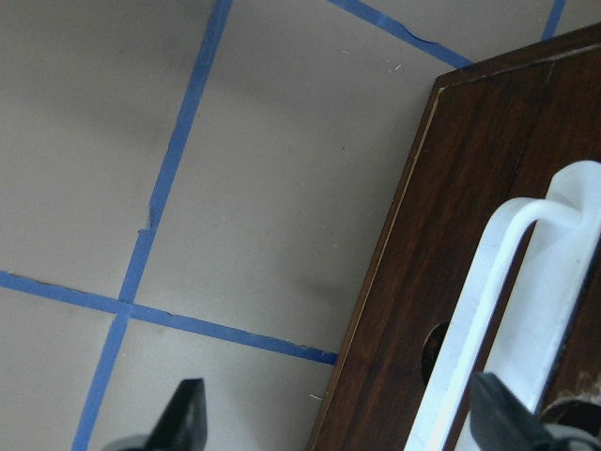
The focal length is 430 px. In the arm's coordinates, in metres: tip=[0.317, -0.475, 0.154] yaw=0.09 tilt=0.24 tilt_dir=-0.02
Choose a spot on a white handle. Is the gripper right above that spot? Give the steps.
White handle: at (570, 209)
Spot straight below the gripper: (266, 282)
Gap right in the picture ≈ 0.093 m
Gap up in the picture ≈ 0.063 m
Picture right, in the arm's axes = (cos(yaw), sin(yaw)) = (cos(0.09), sin(0.09)) = (0.996, 0.090)
Picture up, in the arm's axes = (-sin(yaw), cos(yaw)) = (-0.090, 0.996)
Move = gap right × picture right + gap up × picture up = 0.093 × (0.996, 0.090) + 0.063 × (-0.090, 0.996) = (0.087, 0.071) m
Target = tip + move = (0.317, -0.475) + (0.087, 0.071) = (0.404, -0.404) m
Distance to move = √(0.087² + 0.071²) = 0.112 m
Lined up (within 0.02 m)? 0.112 ≥ 0.02, so no
